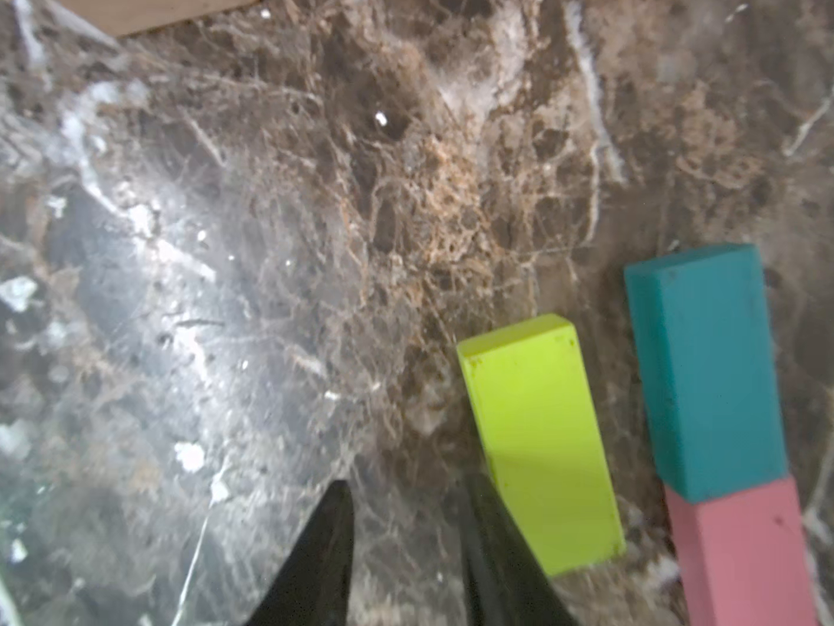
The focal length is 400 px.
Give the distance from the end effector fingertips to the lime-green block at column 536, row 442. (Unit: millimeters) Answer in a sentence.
The Euclidean distance from the gripper fingertips to the lime-green block at column 536, row 442 is 35 millimeters.
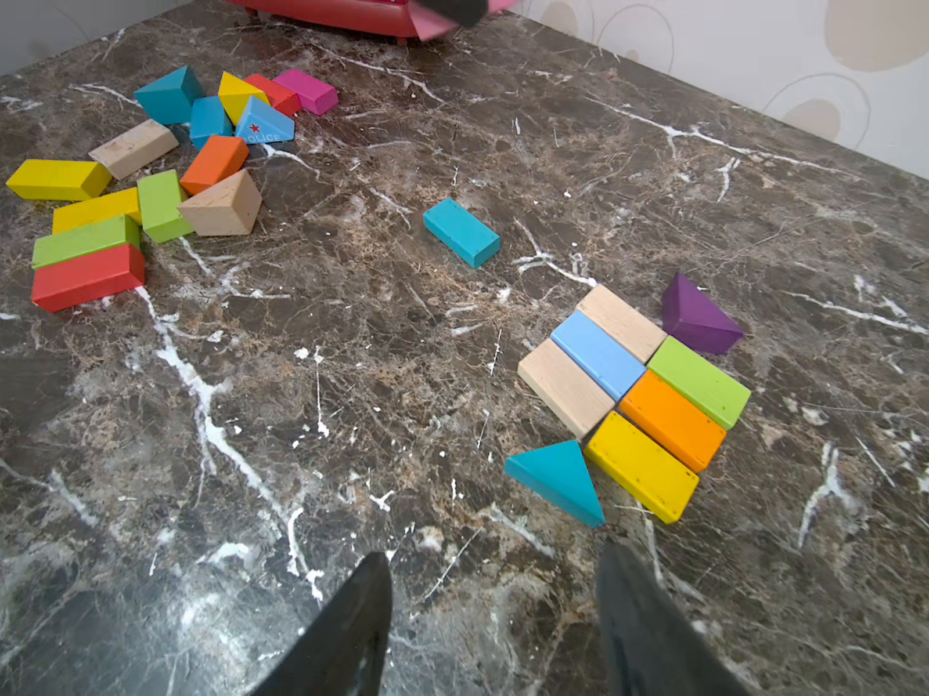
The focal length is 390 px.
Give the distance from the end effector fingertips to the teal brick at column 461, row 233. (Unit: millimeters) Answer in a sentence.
The Euclidean distance from the gripper fingertips to the teal brick at column 461, row 233 is 252 millimeters.
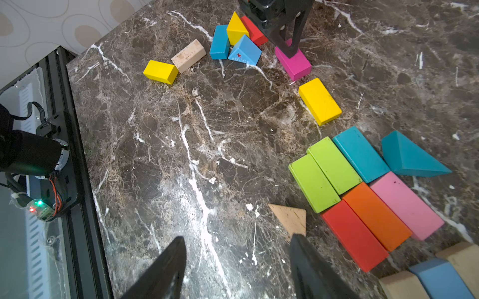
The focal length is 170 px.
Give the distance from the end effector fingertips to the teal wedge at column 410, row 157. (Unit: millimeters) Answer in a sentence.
The Euclidean distance from the gripper fingertips to the teal wedge at column 410, row 157 is 196 millimeters.
